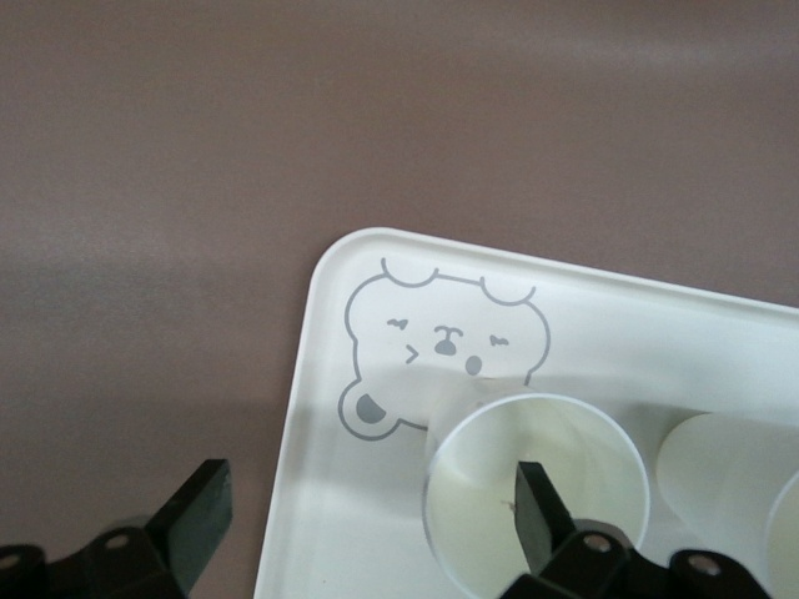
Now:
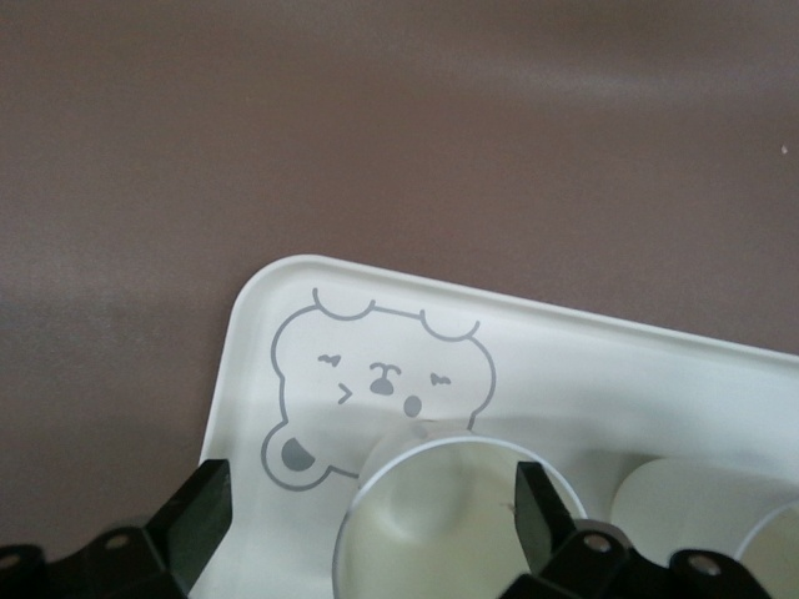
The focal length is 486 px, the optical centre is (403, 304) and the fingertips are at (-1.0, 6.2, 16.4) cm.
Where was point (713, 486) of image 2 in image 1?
[754, 439]
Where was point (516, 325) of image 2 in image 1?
[569, 289]
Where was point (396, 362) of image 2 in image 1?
[458, 325]
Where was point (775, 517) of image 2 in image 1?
out of view
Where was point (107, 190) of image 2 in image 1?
[192, 170]
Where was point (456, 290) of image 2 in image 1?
[513, 257]
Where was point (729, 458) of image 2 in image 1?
[770, 413]
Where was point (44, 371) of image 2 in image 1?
[147, 335]
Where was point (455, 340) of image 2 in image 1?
[512, 304]
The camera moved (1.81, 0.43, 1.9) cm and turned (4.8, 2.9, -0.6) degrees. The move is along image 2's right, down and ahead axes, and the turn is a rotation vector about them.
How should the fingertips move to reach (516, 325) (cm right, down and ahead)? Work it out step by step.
Match in image 1: (569, 289)
Lens distortion: small
With the camera's turn undone = (569, 289) rotated by (-4.8, -2.9, 0.6) degrees = (542, 331)
Parallax in x = 542 - 516 = 26 px
Pixels from centre = 542 - 403 = 139 px
Depth = (focal length * move right - pixels from centre * move ahead) / parallax = (486 * 1.81 - 139 * 1.9) / 26 = (879.66 - 264.1) / 26 = 615.56 / 26 = 23.7 cm
Right of the camera = (x - centre x) * depth / focal length = (516 - 403) * 23.7 / 486 = 5.5 cm
Down from the camera = (y - centre y) * depth / focal length = (325 - 304) * 23.7 / 486 = 1.0 cm
From the fingertips = (right, down, depth) - fingertips = (5.5, 1.0, 23.7) - (-1.0, 6.2, 16.4) = (6.5, -5.2, 7.3) cm
If I closed now, would that point be between the fingertips? no
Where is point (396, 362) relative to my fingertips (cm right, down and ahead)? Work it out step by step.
Match in image 1: (458, 325)
Lens distortion: small
With the camera's turn undone = (458, 325) rotated by (-4.8, -2.9, 0.6) degrees = (433, 366)
Parallax in x = 433 - 396 = 37 px
Pixels from centre = 433 - 403 = 30 px
Depth = (focal length * move right - pixels from centre * move ahead) / parallax = (486 * 1.81 - 30 * 1.9) / 37 = (879.66 - 57) / 37 = 822.66 / 37 = 22.2 cm
Right of the camera = (x - centre x) * depth / focal length = (396 - 403) * 22.2 / 486 = -0.3 cm
Down from the camera = (y - centre y) * depth / focal length = (362 - 304) * 22.2 / 486 = 2.6 cm
From the fingertips = (right, down, depth) - fingertips = (-0.3, 2.6, 22.2) - (-1.0, 6.2, 16.4) = (0.7, -3.6, 5.8) cm
If I closed now, would that point be between the fingertips? no
